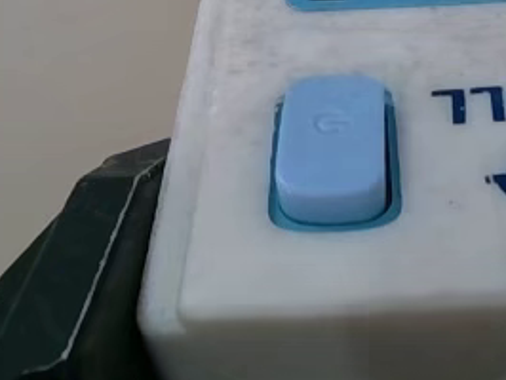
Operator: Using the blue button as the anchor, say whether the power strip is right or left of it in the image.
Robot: Right.
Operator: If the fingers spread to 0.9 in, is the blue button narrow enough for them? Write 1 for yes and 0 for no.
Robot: 1
